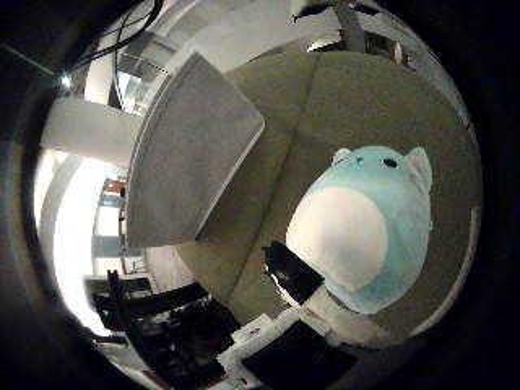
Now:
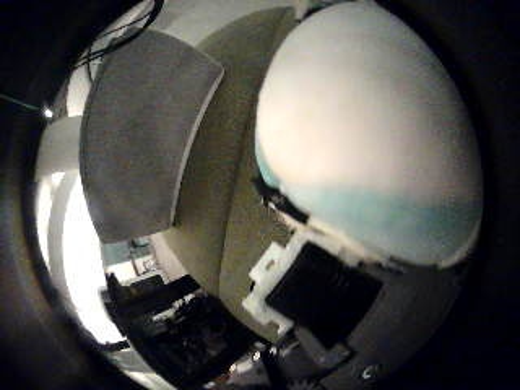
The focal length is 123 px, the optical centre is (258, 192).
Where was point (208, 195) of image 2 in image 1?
[239, 223]
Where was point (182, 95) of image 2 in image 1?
[232, 142]
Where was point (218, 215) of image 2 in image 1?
[246, 240]
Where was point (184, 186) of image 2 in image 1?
[216, 211]
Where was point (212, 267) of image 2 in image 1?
[229, 280]
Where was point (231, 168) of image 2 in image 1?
[264, 208]
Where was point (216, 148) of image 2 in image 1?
[252, 189]
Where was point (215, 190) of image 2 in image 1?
[246, 221]
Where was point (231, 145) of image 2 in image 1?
[265, 191]
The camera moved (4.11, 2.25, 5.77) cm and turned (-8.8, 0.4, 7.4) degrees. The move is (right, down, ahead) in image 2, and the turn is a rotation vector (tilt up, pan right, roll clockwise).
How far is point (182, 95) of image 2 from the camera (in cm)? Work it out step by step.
Match in image 1: (232, 142)
Lens distortion: too large to triangulate
Depth ≈ 11.0 cm
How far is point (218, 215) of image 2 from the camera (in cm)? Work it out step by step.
Match in image 1: (246, 240)
Lens distortion: small
Without the rotation = (246, 240) rotated by (8.8, -0.4, -7.4) degrees = (251, 220)
Parallax in x = 251 - 218 = 33 px
Pixels from centre = 251 - 258 = -7 px
Depth = (focal length * move right - pixels from centre * move ahead) / parallax = (123 * 4.11 - (-7) * 5.77) / 33 = (505.53 - (-40.39)) / 33 = 545.92 / 33 = 16.5 cm
